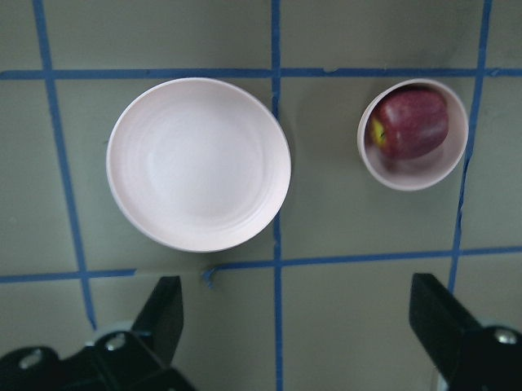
Suppose the image were accidentally flipped left-to-right. On which side of centre would the bowl at pixel (x=419, y=173) then be, left or right?
Left.
Would rotating the camera to the right push the bowl at pixel (x=419, y=173) further from the centre of view?
No.
